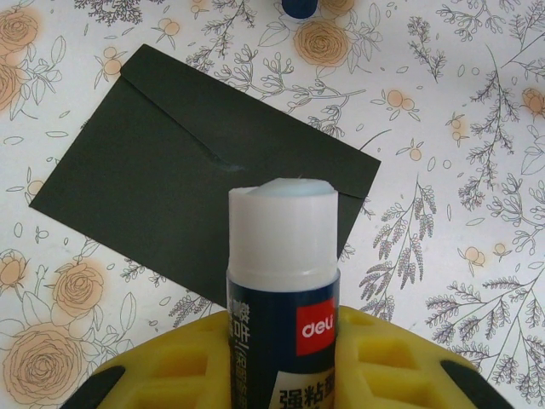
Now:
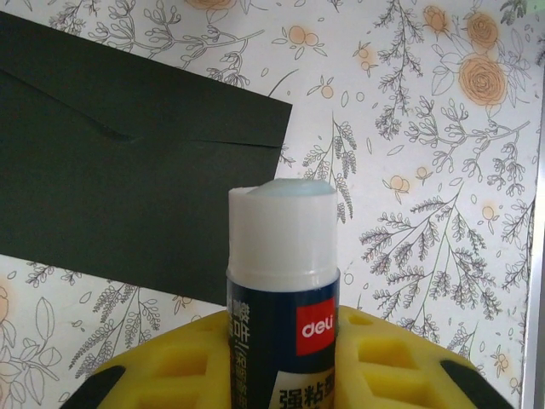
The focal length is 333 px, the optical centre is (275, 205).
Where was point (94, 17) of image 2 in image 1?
[222, 60]
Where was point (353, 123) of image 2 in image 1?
[436, 189]
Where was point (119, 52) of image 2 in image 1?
[236, 91]
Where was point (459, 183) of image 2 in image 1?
[539, 267]
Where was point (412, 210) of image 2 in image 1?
[484, 285]
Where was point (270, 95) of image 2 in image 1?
[361, 149]
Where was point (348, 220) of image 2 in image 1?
[417, 281]
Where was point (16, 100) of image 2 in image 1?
[147, 120]
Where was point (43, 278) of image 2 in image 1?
[134, 275]
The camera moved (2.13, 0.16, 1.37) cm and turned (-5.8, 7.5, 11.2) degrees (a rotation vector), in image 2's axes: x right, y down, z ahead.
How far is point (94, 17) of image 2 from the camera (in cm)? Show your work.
In image 1: (222, 60)
Lens distortion: small
Without the rotation = (222, 60) rotated by (5.8, -7.5, -11.2) degrees = (139, 31)
Parallax in x = 139 - 94 = 45 px
Pixels from centre = 139 - 275 = -136 px
Depth = (focal length * move right - pixels from centre * move ahead) / parallax = (333 * 2.13 - (-136) * 1.37) / 45 = (709.29 - (-186.32)) / 45 = 895.61 / 45 = 19.9 cm
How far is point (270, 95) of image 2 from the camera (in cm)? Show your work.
In image 1: (361, 149)
Lens distortion: small
Without the rotation = (361, 149) rotated by (5.8, -7.5, -11.2) degrees = (302, 104)
Parallax in x = 302 - 270 = 32 px
Pixels from centre = 302 - 275 = 27 px
Depth = (focal length * move right - pixels from centre * move ahead) / parallax = (333 * 2.13 - 27 * 1.37) / 32 = (709.29 - 36.99) / 32 = 672.3 / 32 = 21.0 cm
